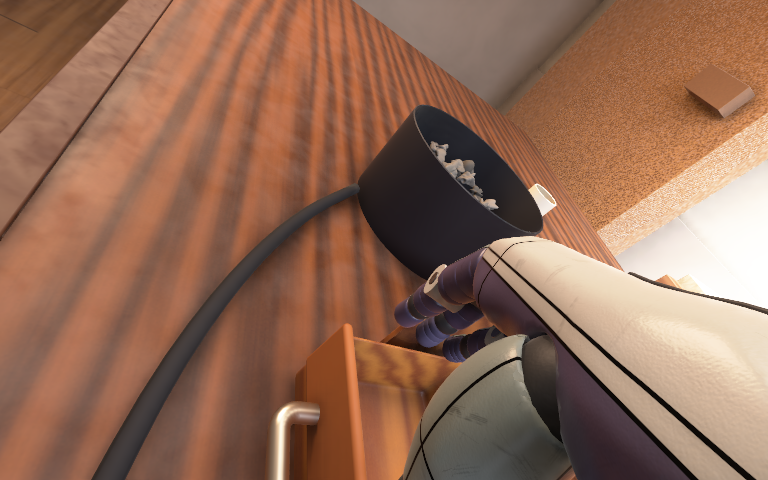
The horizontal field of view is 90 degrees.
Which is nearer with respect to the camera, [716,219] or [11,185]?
[11,185]

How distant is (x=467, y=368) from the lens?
0.084m

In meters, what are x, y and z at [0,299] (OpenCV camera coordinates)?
(-0.242, 0.038, 0.244)

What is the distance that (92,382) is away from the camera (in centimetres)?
24.6

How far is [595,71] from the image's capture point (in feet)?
6.090

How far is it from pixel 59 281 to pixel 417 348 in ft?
0.955

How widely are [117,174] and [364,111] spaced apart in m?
0.546

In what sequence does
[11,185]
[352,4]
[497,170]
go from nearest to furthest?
[11,185]
[497,170]
[352,4]

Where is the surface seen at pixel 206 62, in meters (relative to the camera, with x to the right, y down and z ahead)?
(-0.258, -0.258, 0.560)

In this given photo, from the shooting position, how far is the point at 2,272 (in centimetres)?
25.3

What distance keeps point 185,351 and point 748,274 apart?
1.872 m

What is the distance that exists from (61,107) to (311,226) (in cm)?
26.1

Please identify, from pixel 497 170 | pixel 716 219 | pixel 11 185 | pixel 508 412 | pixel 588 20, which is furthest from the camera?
pixel 588 20

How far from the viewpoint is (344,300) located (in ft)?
1.405

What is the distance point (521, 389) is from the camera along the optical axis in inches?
2.91

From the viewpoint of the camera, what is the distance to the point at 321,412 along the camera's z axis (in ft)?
0.852

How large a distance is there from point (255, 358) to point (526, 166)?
4.457 feet

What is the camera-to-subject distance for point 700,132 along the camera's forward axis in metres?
1.396

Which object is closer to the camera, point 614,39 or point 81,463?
point 81,463

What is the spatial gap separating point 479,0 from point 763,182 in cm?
169.8

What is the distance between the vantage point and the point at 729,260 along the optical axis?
1.475 metres

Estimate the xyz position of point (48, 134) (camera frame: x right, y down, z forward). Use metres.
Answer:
(-0.287, -0.090, 0.330)

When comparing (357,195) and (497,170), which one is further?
(497,170)
